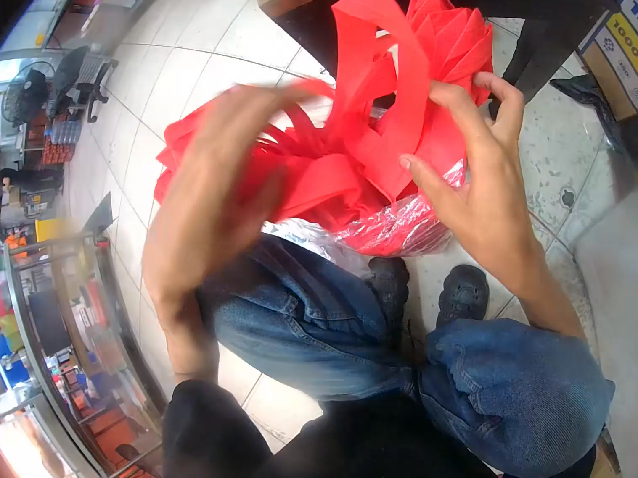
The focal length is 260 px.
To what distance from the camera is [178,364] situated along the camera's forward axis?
261mm

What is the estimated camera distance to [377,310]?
45.5cm

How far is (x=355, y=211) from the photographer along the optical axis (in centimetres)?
23.9

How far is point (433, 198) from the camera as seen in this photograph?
179 mm

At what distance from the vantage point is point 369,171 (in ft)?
0.75

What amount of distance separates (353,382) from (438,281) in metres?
0.30

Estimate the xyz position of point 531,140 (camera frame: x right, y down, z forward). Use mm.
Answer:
(458, -227, 394)

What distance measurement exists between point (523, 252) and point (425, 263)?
41.6 centimetres

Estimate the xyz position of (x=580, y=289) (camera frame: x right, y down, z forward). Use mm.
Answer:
(619, 112, 366)

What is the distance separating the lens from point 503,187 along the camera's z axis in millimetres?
129

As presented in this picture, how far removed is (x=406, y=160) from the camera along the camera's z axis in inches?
7.81

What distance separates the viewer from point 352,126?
210mm

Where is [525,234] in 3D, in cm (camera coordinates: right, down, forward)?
(13.9, -0.5, 13.4)

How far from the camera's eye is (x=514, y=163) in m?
0.13
